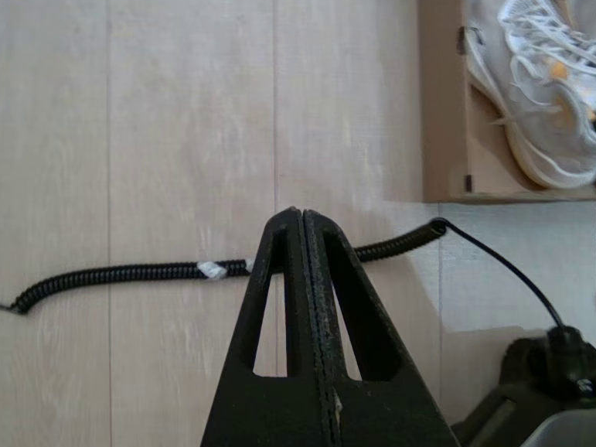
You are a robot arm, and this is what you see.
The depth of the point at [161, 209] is 0.616 meters.
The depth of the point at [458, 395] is 0.646 meters.
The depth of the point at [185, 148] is 0.624 meters.
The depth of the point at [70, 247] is 0.599 meters.
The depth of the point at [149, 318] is 0.605 meters.
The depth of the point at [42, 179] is 0.598 meters.
